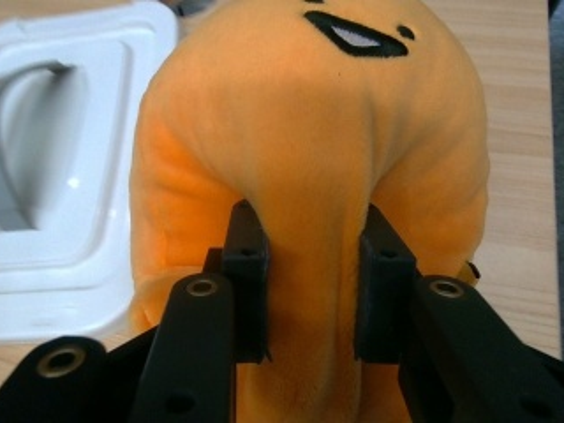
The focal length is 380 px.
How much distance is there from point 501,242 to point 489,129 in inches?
2.64

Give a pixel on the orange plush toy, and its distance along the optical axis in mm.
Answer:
[314,133], 82 mm

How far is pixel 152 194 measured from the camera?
106 mm

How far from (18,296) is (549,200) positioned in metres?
0.286

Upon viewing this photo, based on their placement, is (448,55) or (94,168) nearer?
(448,55)

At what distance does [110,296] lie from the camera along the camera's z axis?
199 millimetres

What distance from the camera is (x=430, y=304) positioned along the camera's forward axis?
2.73 inches

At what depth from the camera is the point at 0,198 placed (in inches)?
7.81

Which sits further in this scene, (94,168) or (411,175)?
(94,168)

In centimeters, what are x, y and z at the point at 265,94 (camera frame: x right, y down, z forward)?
(-0.4, -2.5, 8.3)

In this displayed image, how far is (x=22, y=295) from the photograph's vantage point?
0.204 m

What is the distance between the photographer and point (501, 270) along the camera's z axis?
7.37 inches

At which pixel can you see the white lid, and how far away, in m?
(23, 166), 0.240 m

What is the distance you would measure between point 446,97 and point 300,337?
67 mm

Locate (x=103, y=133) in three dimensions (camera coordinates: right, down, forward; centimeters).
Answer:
(-11.8, -5.2, 24.6)

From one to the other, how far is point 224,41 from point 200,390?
0.243ft

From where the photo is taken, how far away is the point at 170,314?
0.210ft

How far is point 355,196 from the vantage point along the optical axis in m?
0.085

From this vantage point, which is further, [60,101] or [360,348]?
[60,101]
